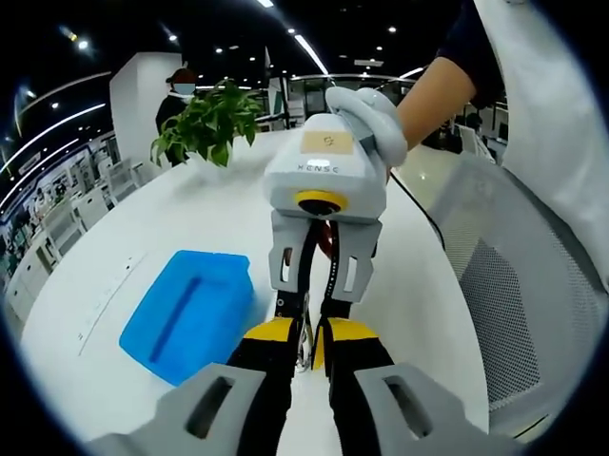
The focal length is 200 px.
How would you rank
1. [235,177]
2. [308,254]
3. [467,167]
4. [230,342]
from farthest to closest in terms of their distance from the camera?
[235,177] > [467,167] > [230,342] > [308,254]

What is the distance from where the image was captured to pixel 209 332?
0.193 meters

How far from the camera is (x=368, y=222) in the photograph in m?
0.140

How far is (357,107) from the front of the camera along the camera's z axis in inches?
3.57

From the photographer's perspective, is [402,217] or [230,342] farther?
[402,217]

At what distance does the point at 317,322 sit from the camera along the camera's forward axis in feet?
0.684

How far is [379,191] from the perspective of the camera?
98 millimetres

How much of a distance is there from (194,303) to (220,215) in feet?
0.793

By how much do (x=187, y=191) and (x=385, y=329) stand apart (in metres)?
0.674

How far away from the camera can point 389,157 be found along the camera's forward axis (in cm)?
9.8

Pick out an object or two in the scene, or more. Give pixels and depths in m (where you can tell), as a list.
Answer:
- potted plant [205, 123]: 0.446 m
- mesh chair [496, 285]

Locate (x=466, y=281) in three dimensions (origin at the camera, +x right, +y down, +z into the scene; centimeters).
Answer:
(29.5, 9.9, 28.1)

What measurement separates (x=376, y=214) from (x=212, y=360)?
7.25 inches

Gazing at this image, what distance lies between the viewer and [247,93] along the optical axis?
1.792 ft

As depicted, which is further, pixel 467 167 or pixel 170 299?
pixel 467 167

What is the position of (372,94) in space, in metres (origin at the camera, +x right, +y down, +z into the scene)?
(0.034, -0.072, 0.086)

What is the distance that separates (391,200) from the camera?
42.6cm

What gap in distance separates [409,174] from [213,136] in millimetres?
3211
